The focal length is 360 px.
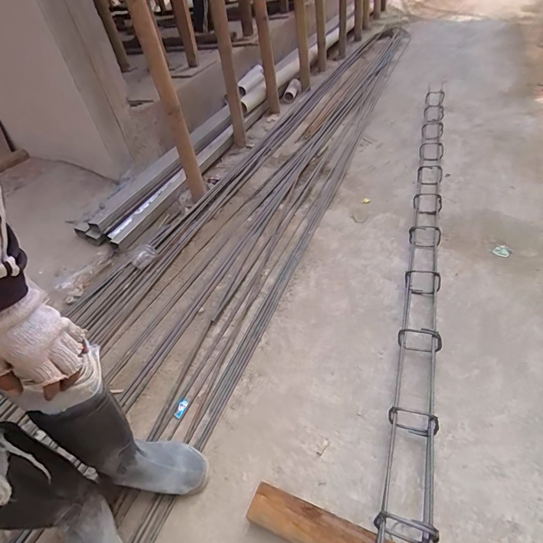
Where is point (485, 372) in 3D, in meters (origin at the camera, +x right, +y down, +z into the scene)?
(0.549, 0.260, 0.935)

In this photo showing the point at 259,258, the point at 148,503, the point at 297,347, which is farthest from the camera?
the point at 259,258

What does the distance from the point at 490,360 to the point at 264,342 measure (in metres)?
0.61

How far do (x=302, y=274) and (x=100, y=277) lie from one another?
0.79 m

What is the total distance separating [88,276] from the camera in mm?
1442

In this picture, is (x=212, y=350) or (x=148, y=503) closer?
(x=148, y=503)

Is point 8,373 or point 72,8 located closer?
point 8,373

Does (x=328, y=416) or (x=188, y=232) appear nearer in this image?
(x=328, y=416)

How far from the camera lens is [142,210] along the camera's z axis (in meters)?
1.75

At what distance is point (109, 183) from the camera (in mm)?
1854

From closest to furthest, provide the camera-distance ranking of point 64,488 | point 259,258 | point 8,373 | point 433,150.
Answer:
point 8,373 → point 64,488 → point 259,258 → point 433,150

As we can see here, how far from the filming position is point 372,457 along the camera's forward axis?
0.82 metres

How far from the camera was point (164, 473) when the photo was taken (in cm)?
79.5

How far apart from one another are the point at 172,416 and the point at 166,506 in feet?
0.67

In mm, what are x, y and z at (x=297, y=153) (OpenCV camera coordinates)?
(162, -748, 2301)

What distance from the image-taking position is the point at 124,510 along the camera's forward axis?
2.666ft

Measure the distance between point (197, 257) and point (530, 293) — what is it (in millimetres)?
1161

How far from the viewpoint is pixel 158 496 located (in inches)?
32.38

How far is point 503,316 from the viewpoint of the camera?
1.07m

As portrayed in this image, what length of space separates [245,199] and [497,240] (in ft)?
3.62

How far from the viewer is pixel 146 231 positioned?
63.95 inches

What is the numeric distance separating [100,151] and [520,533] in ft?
6.66

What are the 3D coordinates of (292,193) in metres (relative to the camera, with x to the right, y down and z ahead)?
(0.104, -0.387, 1.801)
